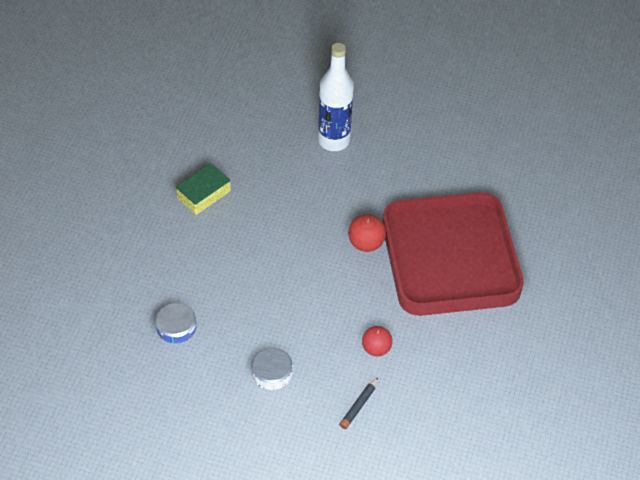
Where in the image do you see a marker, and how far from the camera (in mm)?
(358, 404), 2677 mm

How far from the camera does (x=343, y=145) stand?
10.165 ft

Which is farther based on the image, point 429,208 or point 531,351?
point 429,208

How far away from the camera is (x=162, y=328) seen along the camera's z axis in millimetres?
2754

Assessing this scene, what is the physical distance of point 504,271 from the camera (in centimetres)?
290.4

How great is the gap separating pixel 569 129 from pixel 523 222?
0.315 m

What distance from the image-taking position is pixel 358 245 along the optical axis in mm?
2889

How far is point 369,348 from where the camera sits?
2.731 metres

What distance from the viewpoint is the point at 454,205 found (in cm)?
300.5

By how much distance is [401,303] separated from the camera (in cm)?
283.4

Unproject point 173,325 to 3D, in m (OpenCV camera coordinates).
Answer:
(-0.306, 0.178, 2.760)

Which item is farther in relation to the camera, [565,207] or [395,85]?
[395,85]

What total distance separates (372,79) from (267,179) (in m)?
0.408

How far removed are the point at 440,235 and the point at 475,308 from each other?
208 mm

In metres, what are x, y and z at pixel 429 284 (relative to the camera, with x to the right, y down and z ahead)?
(0.238, 0.097, 2.878)

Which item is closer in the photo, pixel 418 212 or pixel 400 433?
pixel 400 433

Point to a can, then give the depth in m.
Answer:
[176, 323], 2.763 m

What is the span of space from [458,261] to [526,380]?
324 mm

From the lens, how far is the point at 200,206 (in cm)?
296.9
